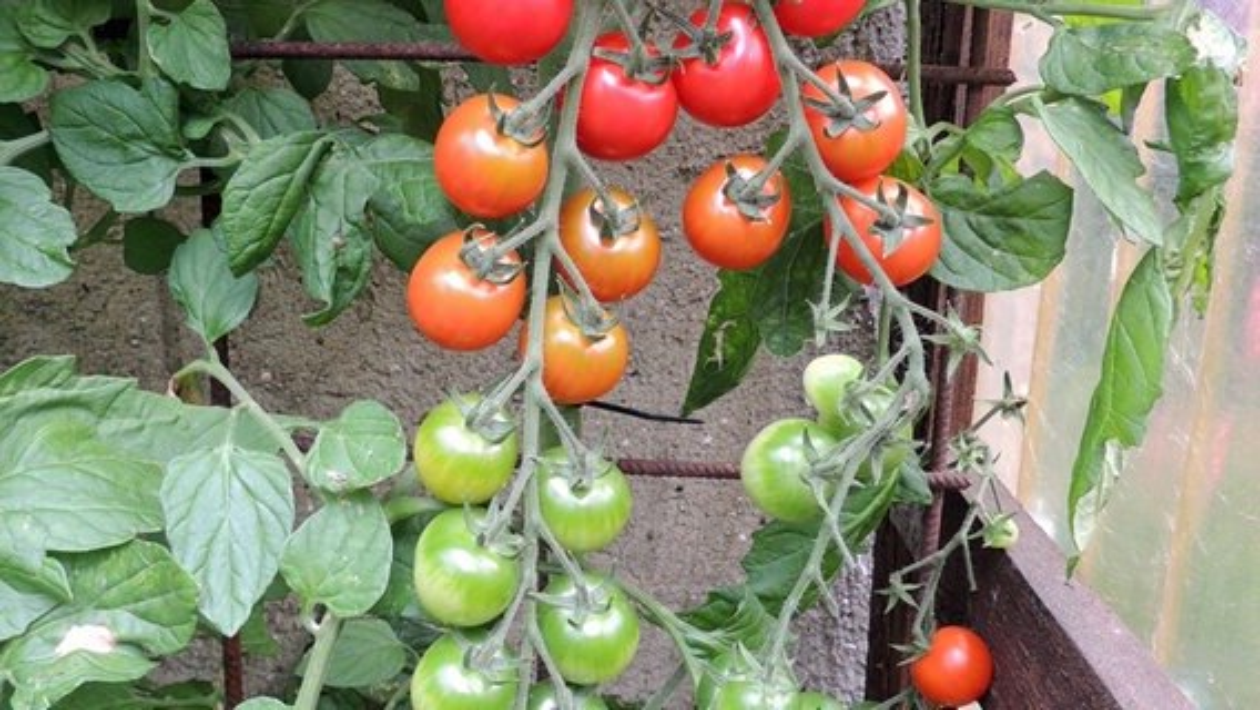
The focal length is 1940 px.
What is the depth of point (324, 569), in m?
0.543
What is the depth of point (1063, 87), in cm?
56.4
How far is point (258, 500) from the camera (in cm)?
54.8
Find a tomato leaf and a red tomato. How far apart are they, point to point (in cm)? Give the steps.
Tomato leaf: at (1121, 393), depth ≈ 55.4 cm
Red tomato: at (622, 107), depth ≈ 51.8 cm
Gap in the image plane ≈ 16.2 cm
Depth gap = 55.4 − 51.8 = 3.6 cm
Straight-line distance = √(gap in the image plane² + depth gap²) = √(16.2² + 3.6²) = 16.6 cm
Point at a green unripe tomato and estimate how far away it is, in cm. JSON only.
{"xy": [462, 571], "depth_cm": 50.6}
